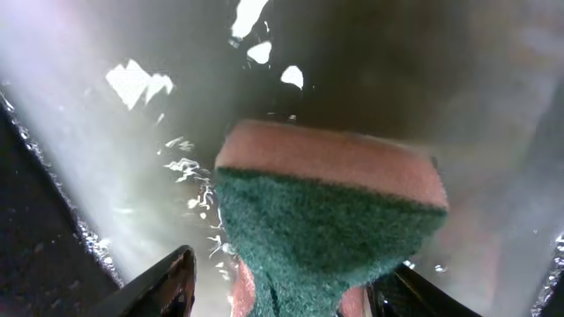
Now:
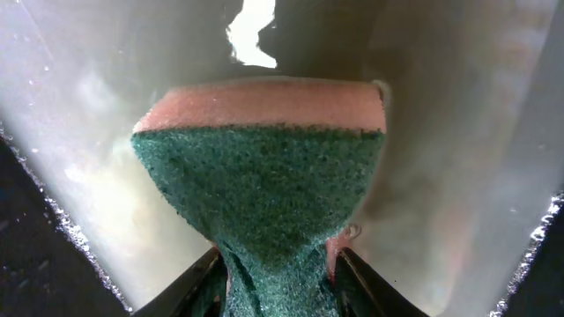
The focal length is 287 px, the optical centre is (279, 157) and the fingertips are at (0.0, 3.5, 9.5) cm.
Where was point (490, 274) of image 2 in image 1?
[517, 293]
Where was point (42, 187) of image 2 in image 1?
[75, 209]
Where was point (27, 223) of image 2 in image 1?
[60, 244]
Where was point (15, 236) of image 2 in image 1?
[50, 257]
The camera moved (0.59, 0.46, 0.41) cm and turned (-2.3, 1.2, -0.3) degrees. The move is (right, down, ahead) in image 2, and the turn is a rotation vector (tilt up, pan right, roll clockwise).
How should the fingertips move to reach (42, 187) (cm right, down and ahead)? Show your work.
Match in image 1: (75, 209)
Lens distortion: small
Without the rotation = (75, 209) rotated by (2.3, -1.2, 0.3) degrees = (67, 197)
Shift in x = 67 − 42 = 25 px
Pixels from centre = 67 − 279 = -212 px
Depth = (focal length × move right − pixels from centre × move ahead) ÷ shift = (287 × 0.59 − (-212) × 0.41) ÷ 25 = (169.33 − (-86.92)) ÷ 25 = 256.25 ÷ 25 = 10.2 cm
Right of the camera = (x − centre x) × depth ÷ focal length = (42 − 279) × 10.2 ÷ 287 = -8.4 cm
Down from the camera = (y − centre y) × depth ÷ focal length = (187 − 157) × 10.2 ÷ 287 = 1.1 cm
Offset = (right, down, depth) − fingertips = (-8.4, 1.1, 10.2) − (0.0, 3.5, 9.5) = (-8.4, -2.4, 0.7) cm
Between the fingers? no
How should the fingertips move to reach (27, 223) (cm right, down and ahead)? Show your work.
Match in image 1: (60, 244)
Lens distortion: small
Without the rotation = (60, 244) rotated by (2.3, -1.2, 0.3) degrees = (52, 232)
Shift in x = 52 − 27 = 25 px
Pixels from centre = 52 − 279 = -227 px
Depth = (focal length × move right − pixels from centre × move ahead) ÷ shift = (287 × 0.59 − (-227) × 0.41) ÷ 25 = (169.33 − (-93.07)) ÷ 25 = 262.4 ÷ 25 = 10.5 cm
Right of the camera = (x − centre x) × depth ÷ focal length = (27 − 279) × 10.5 ÷ 287 = -9.2 cm
Down from the camera = (y − centre y) × depth ÷ focal length = (223 − 157) × 10.5 ÷ 287 = 2.4 cm
Offset = (right, down, depth) − fingertips = (-9.2, 2.4, 10.5) − (0.0, 3.5, 9.5) = (-9.2, -1.1, 1.0) cm
Between the fingers? no
